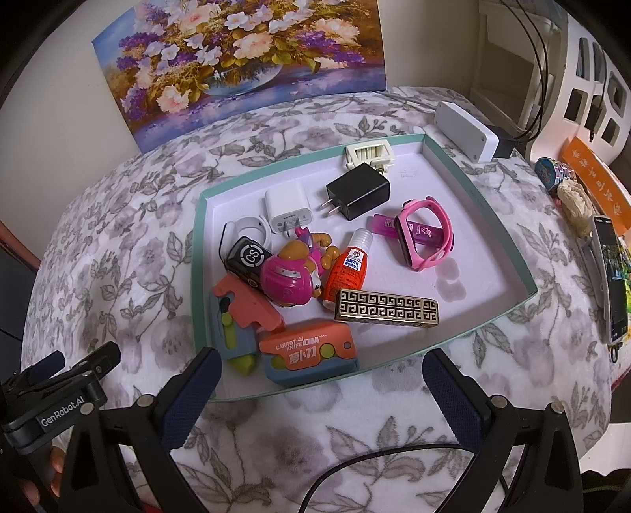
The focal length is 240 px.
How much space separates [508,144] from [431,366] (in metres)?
0.354

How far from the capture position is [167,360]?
19.9 centimetres

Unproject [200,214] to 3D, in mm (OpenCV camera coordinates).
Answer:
(-133, -71, 241)

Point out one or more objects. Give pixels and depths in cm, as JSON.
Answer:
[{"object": "white charger", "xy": [286, 207], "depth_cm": 21.8}, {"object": "orange carrot knife", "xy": [312, 349], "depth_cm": 16.5}, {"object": "salmon-coloured toy", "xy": [245, 304], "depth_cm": 18.9}, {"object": "shallow teal-rimmed tray", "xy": [509, 253], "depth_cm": 17.5}, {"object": "gold patterned lighter", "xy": [387, 312], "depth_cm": 16.4}, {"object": "black charger", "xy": [359, 195], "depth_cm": 21.1}]

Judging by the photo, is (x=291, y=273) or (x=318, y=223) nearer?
(x=291, y=273)

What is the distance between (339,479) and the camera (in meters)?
0.138

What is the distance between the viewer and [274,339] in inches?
6.75

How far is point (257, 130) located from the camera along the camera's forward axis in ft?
1.123

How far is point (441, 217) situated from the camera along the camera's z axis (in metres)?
0.191

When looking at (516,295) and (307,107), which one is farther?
(307,107)

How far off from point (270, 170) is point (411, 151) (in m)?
0.179

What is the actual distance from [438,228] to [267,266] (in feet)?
0.517

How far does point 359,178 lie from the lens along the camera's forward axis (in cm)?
21.9

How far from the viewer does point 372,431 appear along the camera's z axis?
0.153 metres

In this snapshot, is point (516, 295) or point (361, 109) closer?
point (516, 295)

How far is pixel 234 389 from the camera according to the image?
17.9 cm

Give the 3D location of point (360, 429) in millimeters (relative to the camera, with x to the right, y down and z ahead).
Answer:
(30, 113, 155)

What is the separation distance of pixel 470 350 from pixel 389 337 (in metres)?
0.072
